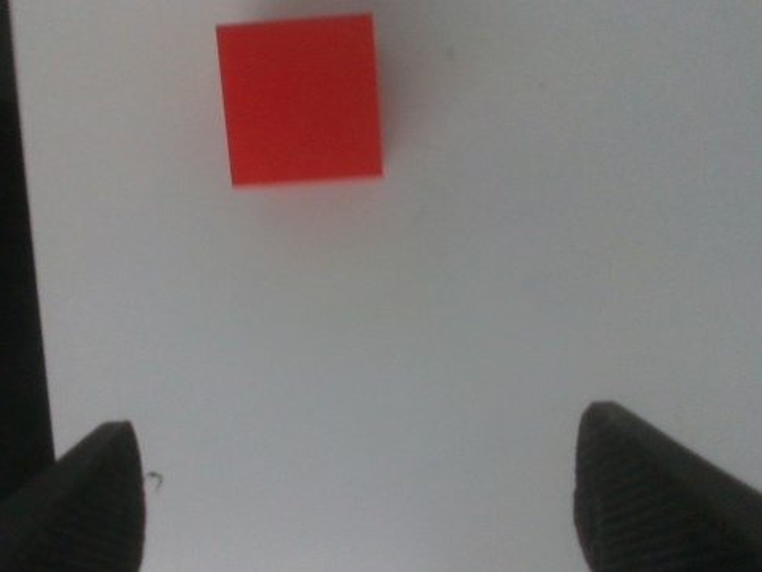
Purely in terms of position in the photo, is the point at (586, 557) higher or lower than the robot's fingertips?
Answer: lower
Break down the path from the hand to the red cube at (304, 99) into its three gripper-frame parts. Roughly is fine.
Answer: left: 2 cm / up: 4 cm / forward: 13 cm
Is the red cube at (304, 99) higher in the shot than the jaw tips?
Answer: yes
